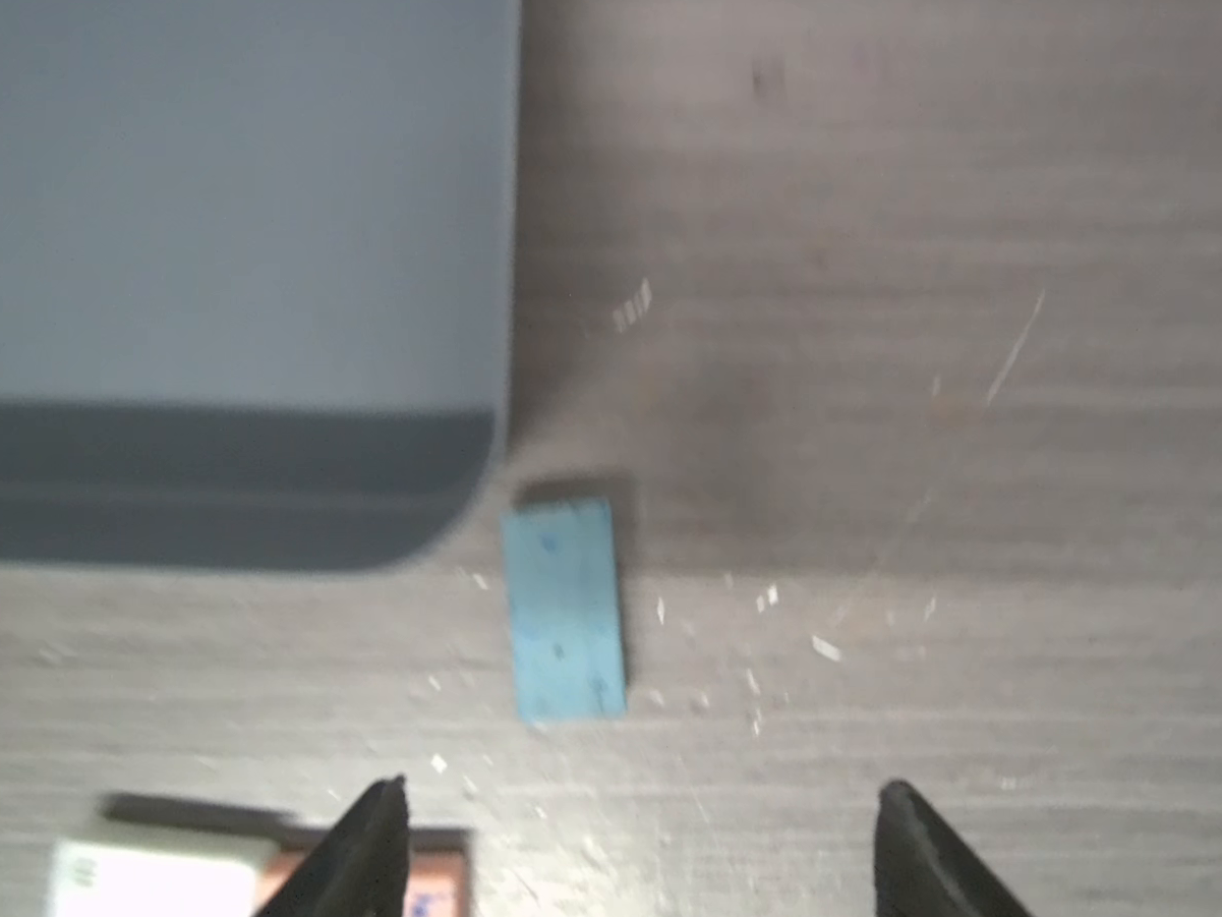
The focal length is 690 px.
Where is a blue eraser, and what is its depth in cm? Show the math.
Location: (568, 649)
Opposite edges: (511, 616), (619, 606)
Apparent size = √((619 − 511)² + (616 − 606)²) = 108 px
Real size ≈ 2.6 cm
Distance from the camera = focal length × real size ÷ apparent size = 690 × 2.6 ÷ 108 = 16.6 cm
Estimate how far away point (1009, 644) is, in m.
0.164
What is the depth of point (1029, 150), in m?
0.169
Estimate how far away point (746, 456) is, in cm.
16.7
